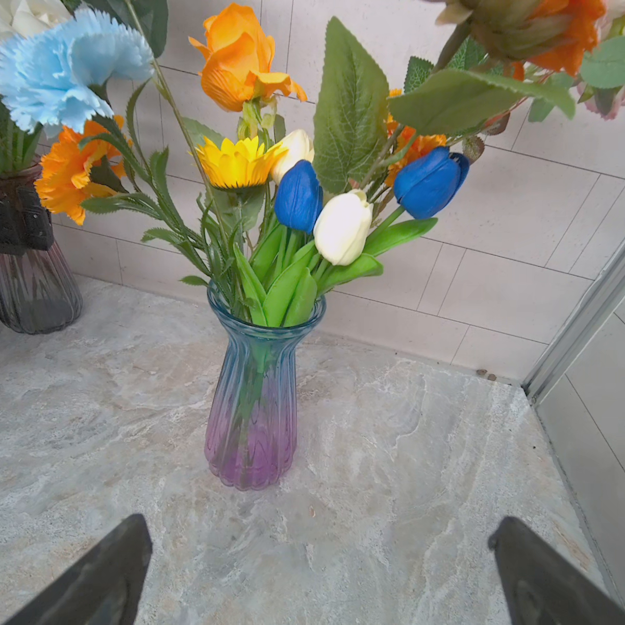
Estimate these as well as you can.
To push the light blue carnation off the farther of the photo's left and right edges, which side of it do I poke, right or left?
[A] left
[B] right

[A] left

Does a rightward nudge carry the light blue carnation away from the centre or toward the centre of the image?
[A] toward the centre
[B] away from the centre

[A] toward the centre

